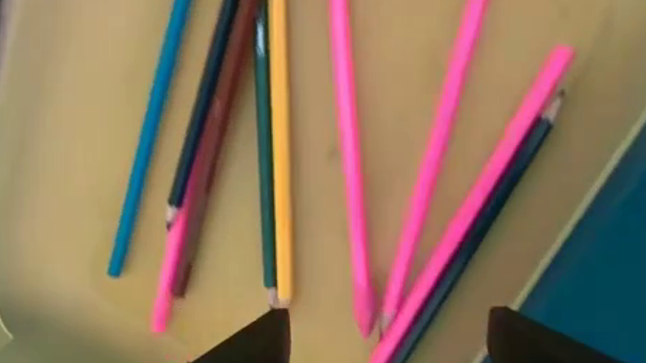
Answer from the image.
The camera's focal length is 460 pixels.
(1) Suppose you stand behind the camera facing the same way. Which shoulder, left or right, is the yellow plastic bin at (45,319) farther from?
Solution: right
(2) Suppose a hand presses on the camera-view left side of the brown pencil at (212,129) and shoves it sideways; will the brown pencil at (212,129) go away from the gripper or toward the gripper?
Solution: toward the gripper
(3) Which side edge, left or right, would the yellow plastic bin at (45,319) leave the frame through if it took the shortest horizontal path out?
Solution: left
